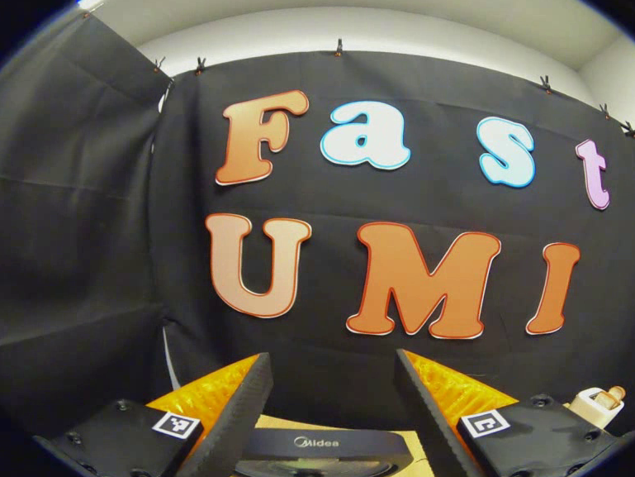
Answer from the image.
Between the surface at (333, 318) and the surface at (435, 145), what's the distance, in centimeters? 56.6 cm
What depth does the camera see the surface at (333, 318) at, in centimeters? 63.3 cm
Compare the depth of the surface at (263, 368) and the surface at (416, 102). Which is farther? the surface at (416, 102)
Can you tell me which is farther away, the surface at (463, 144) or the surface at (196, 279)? the surface at (196, 279)
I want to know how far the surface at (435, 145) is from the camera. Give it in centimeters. 59.3 cm
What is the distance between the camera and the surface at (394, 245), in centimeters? 59.7 cm
